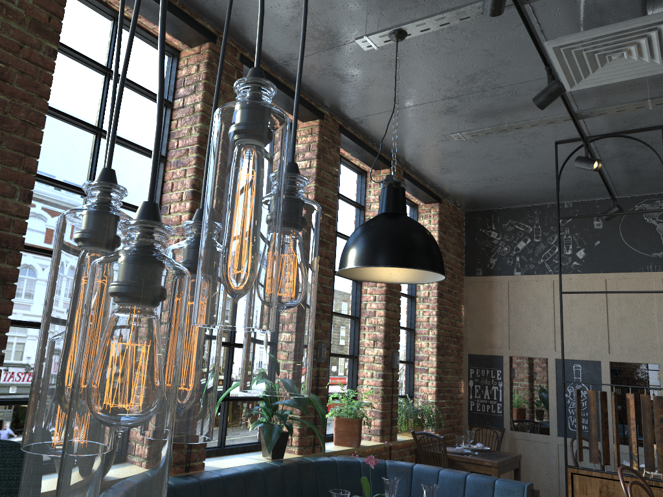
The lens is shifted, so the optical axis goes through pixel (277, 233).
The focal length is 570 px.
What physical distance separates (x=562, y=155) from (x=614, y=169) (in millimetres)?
625

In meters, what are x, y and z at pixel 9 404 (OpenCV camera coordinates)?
(-1.17, 0.75, 2.49)

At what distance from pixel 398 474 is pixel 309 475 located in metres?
0.61

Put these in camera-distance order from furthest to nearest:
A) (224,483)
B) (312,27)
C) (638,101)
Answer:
(638,101)
(312,27)
(224,483)

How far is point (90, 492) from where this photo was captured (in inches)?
14.9

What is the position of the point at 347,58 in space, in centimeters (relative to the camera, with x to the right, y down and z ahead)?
(44, -112, 363)

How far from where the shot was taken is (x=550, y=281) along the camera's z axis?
6074 millimetres

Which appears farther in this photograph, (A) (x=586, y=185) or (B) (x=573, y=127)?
(A) (x=586, y=185)

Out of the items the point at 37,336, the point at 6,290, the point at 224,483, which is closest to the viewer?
the point at 6,290

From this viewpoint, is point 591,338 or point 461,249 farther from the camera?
point 461,249

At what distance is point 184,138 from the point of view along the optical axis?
3.27 meters

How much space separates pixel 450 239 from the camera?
251 inches

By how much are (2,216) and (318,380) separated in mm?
2477

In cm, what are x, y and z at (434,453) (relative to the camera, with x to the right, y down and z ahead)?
(133, 185, 482)

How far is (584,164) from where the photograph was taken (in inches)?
164

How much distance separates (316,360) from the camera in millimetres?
4003

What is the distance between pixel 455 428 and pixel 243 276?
20.5ft

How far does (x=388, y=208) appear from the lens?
281 cm

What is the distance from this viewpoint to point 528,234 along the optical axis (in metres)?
6.33

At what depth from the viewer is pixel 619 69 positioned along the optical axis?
8.87 ft

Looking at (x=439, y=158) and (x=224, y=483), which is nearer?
(x=224, y=483)

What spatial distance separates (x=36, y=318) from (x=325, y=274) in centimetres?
212

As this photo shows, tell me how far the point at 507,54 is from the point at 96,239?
349cm
